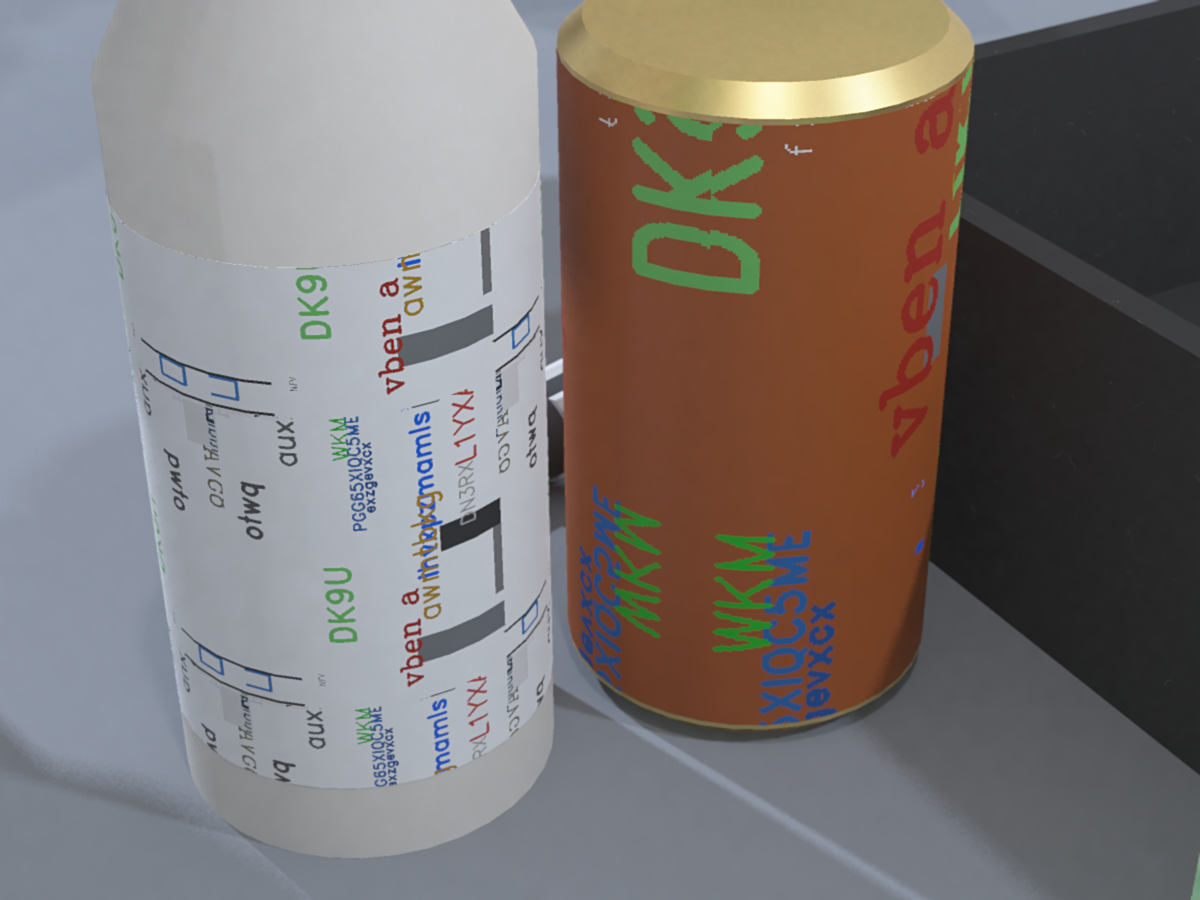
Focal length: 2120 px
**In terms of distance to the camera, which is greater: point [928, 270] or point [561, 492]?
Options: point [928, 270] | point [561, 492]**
point [561, 492]

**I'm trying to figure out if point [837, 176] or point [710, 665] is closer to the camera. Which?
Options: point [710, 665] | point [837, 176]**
point [837, 176]

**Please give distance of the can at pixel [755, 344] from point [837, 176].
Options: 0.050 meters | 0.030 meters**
0.030 meters

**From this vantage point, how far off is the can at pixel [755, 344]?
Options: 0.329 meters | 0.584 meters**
0.329 meters

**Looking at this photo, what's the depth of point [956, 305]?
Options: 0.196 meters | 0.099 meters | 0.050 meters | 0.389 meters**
0.389 meters

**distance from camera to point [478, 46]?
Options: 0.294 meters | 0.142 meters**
0.294 meters

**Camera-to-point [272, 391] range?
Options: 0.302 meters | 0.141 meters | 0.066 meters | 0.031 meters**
0.302 meters

